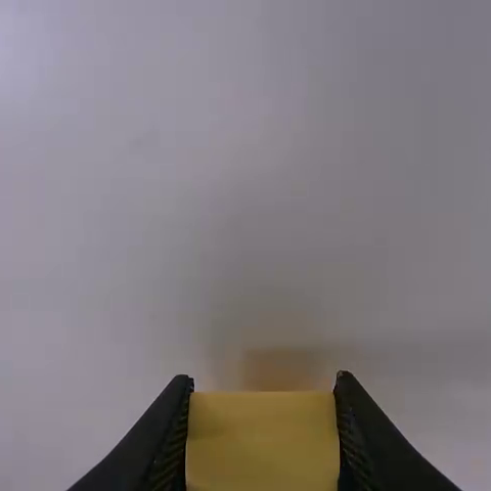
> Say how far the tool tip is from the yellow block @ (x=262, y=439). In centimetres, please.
1.2 centimetres from the fingertips.
